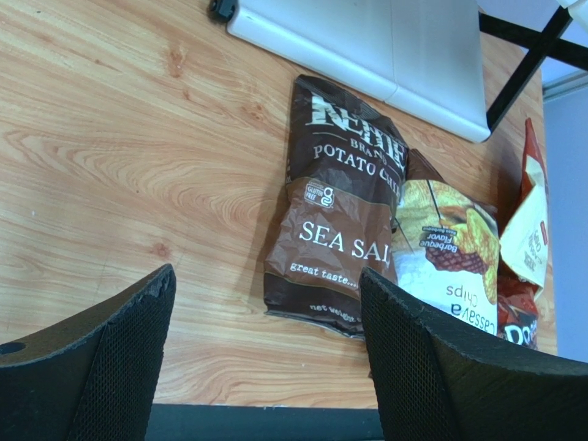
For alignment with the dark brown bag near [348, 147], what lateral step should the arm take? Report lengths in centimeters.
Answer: 7.9 right
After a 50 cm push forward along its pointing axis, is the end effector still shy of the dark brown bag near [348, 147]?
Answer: No
